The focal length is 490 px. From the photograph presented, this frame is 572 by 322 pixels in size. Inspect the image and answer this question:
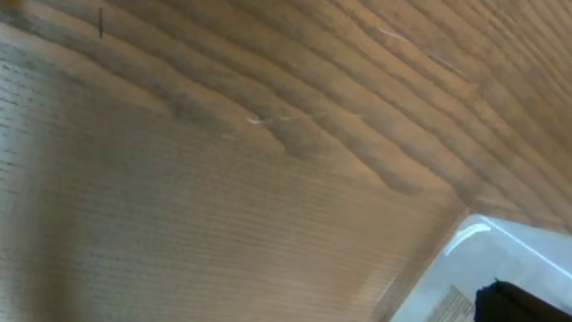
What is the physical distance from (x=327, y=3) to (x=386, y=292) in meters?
0.209

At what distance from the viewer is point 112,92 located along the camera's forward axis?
17.4cm

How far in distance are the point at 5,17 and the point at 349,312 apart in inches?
10.46

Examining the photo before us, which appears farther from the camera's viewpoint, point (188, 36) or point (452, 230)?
point (452, 230)

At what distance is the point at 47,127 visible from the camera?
168mm

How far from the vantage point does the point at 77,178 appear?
184mm

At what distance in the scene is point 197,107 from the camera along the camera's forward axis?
0.195m

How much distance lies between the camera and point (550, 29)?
0.278m

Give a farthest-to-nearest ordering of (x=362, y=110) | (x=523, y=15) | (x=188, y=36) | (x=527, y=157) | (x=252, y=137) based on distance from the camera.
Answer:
(x=527, y=157) > (x=523, y=15) > (x=362, y=110) > (x=252, y=137) > (x=188, y=36)

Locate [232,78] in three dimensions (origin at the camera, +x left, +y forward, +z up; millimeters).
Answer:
(22, 196, 33)

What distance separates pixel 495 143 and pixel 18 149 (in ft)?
0.865

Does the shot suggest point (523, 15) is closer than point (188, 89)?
No

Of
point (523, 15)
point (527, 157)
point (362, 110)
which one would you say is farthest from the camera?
point (527, 157)

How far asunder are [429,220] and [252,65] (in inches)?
6.90

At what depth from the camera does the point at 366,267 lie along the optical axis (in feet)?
1.015

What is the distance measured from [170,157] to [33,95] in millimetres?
60

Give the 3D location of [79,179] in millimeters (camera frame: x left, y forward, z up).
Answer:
(81, 185, -7)

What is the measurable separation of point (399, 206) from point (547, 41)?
0.123m

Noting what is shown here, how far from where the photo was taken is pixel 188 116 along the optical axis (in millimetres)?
195

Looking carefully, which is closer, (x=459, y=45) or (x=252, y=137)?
(x=252, y=137)

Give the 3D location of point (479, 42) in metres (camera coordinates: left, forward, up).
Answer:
(-0.098, 0.256, 0.061)

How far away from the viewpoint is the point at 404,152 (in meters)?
0.272

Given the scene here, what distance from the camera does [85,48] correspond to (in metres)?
0.161
